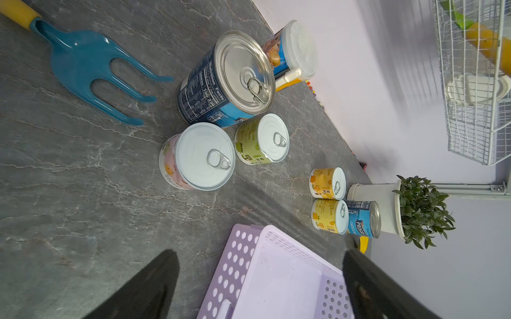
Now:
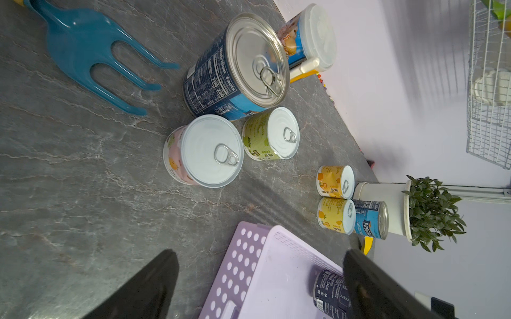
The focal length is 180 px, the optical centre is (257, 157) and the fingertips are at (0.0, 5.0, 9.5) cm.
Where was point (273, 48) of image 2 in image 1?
[259, 60]
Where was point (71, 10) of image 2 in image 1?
[73, 32]
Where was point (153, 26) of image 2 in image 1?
[148, 43]
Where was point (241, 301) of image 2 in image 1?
[236, 298]
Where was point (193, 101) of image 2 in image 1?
[187, 110]
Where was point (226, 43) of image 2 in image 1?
[215, 57]
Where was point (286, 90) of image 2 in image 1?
[272, 98]
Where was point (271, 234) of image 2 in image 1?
[263, 234]
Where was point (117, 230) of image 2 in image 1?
[116, 234]
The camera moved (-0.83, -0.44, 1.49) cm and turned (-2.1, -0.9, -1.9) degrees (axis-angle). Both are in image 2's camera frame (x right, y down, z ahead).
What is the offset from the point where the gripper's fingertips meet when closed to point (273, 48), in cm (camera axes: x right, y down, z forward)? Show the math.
Same point in image 1: (259, 60)
Lens distortion: small
With the camera's turn undone = (259, 60) rotated by (2.1, 0.9, 1.9) degrees = (265, 51)
Shift in x = 265 − 273 = -8 px, too small to triangulate
Depth by eye ≈ 19.5 cm
Right of the camera ≈ 1.8 cm
Down from the camera ≈ -11.1 cm
From the fingertips = (right, down, depth) − fingertips = (1.8, -11.1, 19.5) − (0.0, 5.0, 9.5) = (1.8, -16.1, 10.0) cm
Between the fingers? no
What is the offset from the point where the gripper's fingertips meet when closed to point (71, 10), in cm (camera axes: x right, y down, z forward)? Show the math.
Same point in image 1: (73, 32)
Lens distortion: small
With the camera's turn undone = (73, 32) rotated by (2.1, 0.9, 1.9) degrees = (78, 18)
Shift in y = 18 − 10 = 8 px, too small to triangulate
Depth by eye ≈ 16.6 cm
Right of the camera ≈ -17.2 cm
Down from the camera ≈ -12.7 cm
From the fingertips = (right, down, depth) − fingertips = (-17.2, -12.7, 16.6) − (0.0, 5.0, 9.5) = (-17.2, -17.7, 7.1) cm
Between the fingers? no
